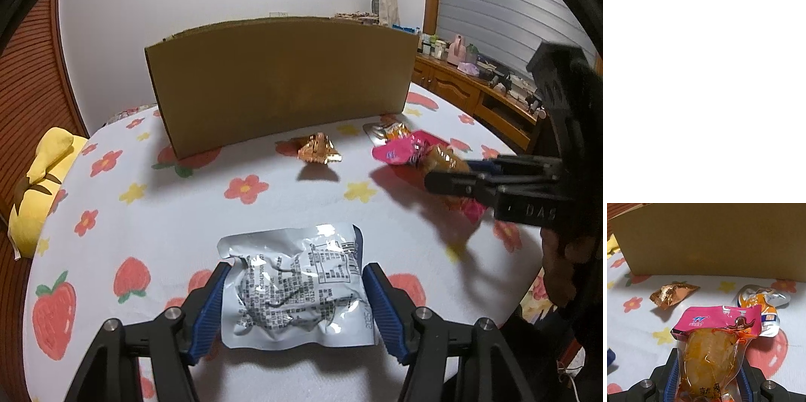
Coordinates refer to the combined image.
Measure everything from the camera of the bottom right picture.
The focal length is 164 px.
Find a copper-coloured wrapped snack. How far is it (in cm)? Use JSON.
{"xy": [673, 295], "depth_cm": 19.0}
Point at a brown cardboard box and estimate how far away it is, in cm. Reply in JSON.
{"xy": [716, 235], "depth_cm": 18.3}
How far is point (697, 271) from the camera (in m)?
0.238
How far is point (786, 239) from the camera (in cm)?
15.7
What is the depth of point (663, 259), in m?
0.240
